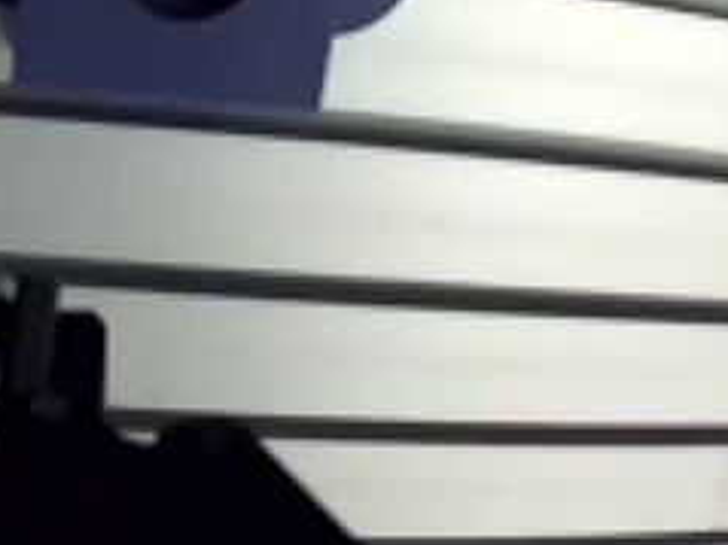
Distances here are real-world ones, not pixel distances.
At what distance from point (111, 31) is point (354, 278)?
0.380ft

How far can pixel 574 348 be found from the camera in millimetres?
370

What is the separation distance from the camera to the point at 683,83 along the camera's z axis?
1.087 feet

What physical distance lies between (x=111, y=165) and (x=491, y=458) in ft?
0.538

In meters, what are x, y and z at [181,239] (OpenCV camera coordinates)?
(-0.050, -0.009, 0.319)

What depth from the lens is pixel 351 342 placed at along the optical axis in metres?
0.349

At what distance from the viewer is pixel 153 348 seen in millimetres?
335

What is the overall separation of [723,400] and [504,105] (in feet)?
0.487

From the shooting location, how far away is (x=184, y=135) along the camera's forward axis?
0.304 meters

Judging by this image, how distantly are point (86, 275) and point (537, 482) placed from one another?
172 mm

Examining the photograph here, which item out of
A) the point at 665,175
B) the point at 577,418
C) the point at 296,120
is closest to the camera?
the point at 296,120

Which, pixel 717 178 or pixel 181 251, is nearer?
pixel 181 251

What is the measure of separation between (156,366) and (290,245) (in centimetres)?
5.4

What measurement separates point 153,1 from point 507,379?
6.73 inches

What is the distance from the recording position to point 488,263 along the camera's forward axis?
0.346 meters

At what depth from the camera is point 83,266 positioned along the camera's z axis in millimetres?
323

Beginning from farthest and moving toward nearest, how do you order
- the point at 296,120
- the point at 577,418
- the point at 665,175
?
the point at 577,418 > the point at 665,175 > the point at 296,120

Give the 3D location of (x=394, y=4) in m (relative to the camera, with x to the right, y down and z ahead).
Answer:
(0.009, -0.067, 0.288)

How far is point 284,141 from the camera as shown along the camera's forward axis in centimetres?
31.2

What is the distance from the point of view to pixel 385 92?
31.0 centimetres

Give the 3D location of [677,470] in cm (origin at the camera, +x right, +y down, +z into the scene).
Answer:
(11.6, 7.1, 41.0)

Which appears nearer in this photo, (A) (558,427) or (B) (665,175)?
(B) (665,175)

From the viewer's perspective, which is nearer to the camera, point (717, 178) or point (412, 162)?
point (412, 162)
